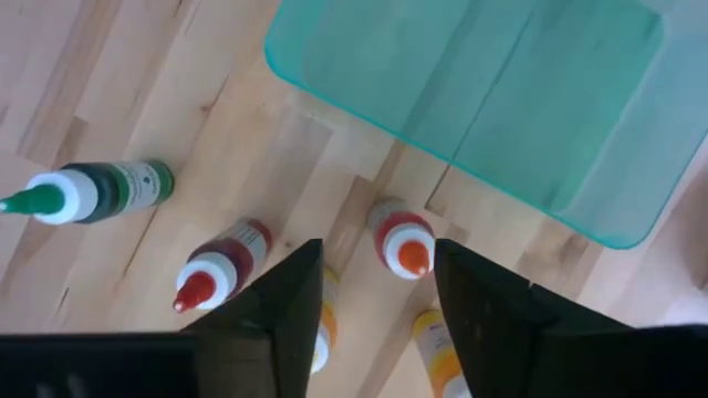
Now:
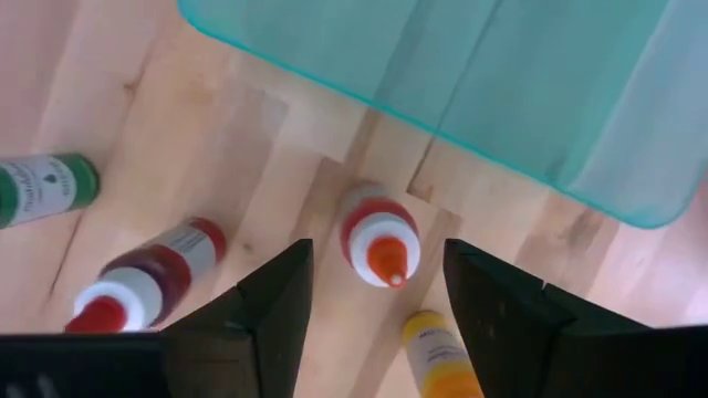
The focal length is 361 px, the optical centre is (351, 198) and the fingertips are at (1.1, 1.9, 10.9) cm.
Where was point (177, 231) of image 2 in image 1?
[240, 228]
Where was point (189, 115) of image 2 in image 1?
[251, 134]
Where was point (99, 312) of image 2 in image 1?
[197, 283]
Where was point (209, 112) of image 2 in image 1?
[267, 133]
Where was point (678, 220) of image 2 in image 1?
[643, 244]
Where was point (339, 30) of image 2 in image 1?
[377, 75]
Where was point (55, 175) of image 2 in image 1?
[149, 177]
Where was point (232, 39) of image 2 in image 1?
[294, 79]
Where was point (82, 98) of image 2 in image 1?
[167, 116]
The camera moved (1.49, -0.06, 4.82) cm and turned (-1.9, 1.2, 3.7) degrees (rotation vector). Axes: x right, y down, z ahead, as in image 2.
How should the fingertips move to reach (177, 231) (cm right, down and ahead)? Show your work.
Same point in image 1: (240, 228)
Lens distortion: small
Corrected for the turn = (240, 228) rotated by (1.9, -1.2, -3.7) degrees = (234, 224)
Disparity in x = 234 − 177 = 57 px
Pixels from centre = 234 − 351 = -117 px
Depth = (focal length × move right − pixels from centre × move ahead) ÷ disparity = (361 × 1.49 − (-117) × 4.82) ÷ 57 = (537.89 − (-563.94)) ÷ 57 = 1101.83 ÷ 57 = 19.3 cm
Right of the camera = (x − centre x) × depth ÷ focal length = (177 − 351) × 19.3 ÷ 361 = -9.3 cm
Down from the camera = (y − centre y) × depth ÷ focal length = (231 − 198) × 19.3 ÷ 361 = 1.8 cm
Offset = (right, down, depth) − fingertips = (-9.3, 1.8, 19.3) − (1.1, 1.9, 10.9) = (-10.4, -0.1, 8.4) cm
Between the fingers? no
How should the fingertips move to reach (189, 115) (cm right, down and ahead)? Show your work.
Same point in image 1: (251, 134)
Lens distortion: small
Corrected for the turn = (251, 134) rotated by (1.9, -1.2, -3.7) degrees = (238, 128)
Disparity in x = 238 − 189 = 49 px
Pixels from centre = 238 − 351 = -113 px
Depth = (focal length × move right − pixels from centre × move ahead) ÷ disparity = (361 × 1.49 − (-113) × 4.82) ÷ 49 = (537.89 − (-544.66)) ÷ 49 = 1082.55 ÷ 49 = 22.1 cm
Right of the camera = (x − centre x) × depth ÷ focal length = (189 − 351) × 22.1 ÷ 361 = -9.9 cm
Down from the camera = (y − centre y) × depth ÷ focal length = (115 − 198) × 22.1 ÷ 361 = -5.1 cm
Offset = (right, down, depth) − fingertips = (-9.9, -5.1, 22.1) − (1.1, 1.9, 10.9) = (-11.0, -7.0, 11.2) cm
Between the fingers? no
